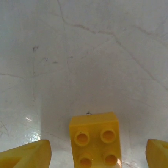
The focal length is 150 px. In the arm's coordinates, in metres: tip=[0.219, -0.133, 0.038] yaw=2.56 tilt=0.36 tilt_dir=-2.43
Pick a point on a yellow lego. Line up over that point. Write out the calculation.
Yellow lego: at (96, 149)
Going straight down, the gripper lands at: (97, 146)
Error right in the image ≈ -0.001 m
Error up in the image ≈ -0.002 m
Image right, in the arm's axes = (cos(yaw), sin(yaw)) = (cos(2.56), sin(2.56)) = (-0.836, 0.549)
Image up, in the arm's axes = (-sin(yaw), cos(yaw)) = (-0.549, -0.836)
Move = error right × image right + error up × image up = -0.001 × (-0.836, 0.549) + (-0.002) × (-0.549, -0.836) = (0.002, 0.001) m
New position = tip + move = (0.219, -0.133) + (0.002, 0.001) = (0.221, -0.132) m
Distance to move = √(0.002² + 0.001²) = 0.002 m
Lined up to begin with (within 0.02 m)? 0.002 < 0.02, so yes
